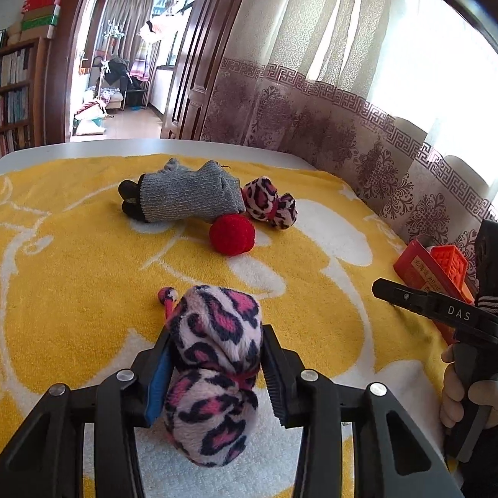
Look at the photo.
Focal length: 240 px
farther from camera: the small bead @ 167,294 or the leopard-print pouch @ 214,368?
It would be the small bead.
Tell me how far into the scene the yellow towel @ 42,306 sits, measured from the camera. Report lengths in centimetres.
The depth is 13.2 centimetres.
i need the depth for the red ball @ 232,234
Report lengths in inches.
Maybe 7.7 inches.
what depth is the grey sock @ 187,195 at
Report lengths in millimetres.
Looks like 189 millimetres.
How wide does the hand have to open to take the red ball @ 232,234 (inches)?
Roughly 1.6 inches.
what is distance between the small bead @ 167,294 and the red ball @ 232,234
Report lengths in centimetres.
It comes to 7.6 centimetres.
